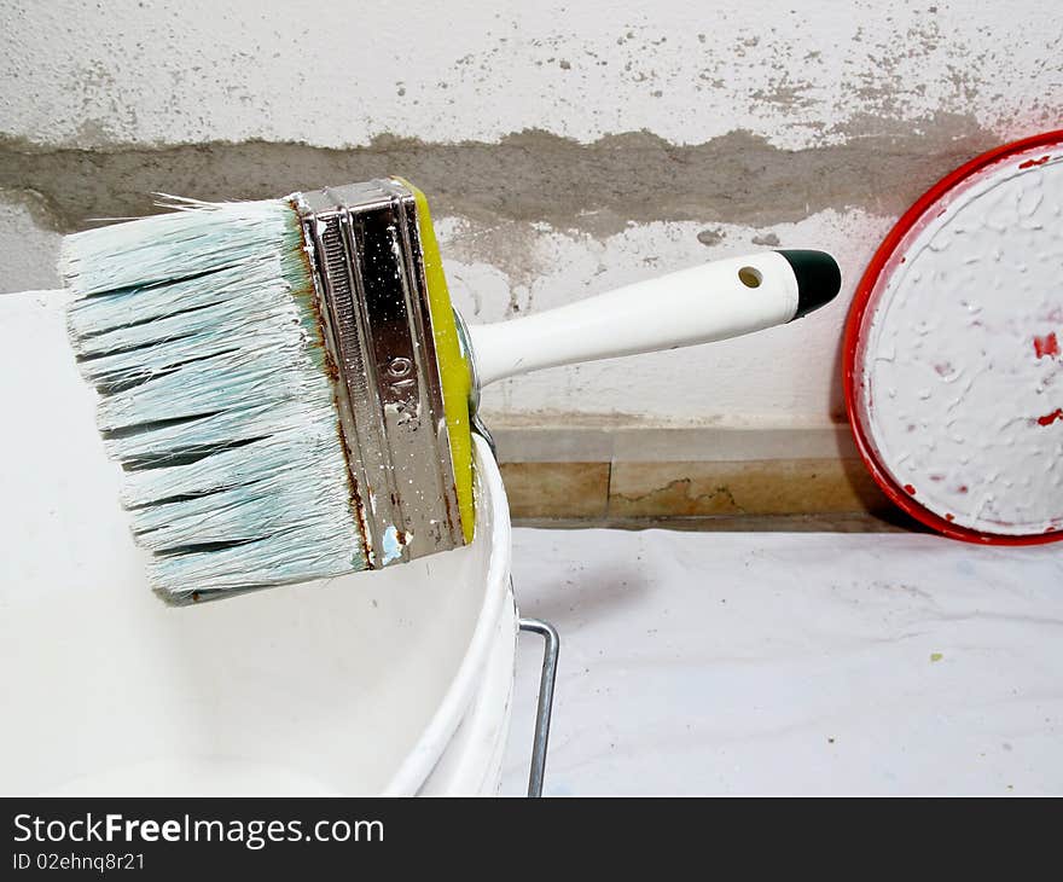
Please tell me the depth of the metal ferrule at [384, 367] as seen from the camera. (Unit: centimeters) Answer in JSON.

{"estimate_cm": 38.9}

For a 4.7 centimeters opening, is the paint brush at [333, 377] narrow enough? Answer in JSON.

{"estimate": false}

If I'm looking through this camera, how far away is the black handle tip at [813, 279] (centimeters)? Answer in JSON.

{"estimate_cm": 45.2}

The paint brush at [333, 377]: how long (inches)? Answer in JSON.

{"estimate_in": 8.9}

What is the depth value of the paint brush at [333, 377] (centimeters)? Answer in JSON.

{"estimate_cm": 39.1}

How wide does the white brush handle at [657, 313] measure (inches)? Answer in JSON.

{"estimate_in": 0.9}

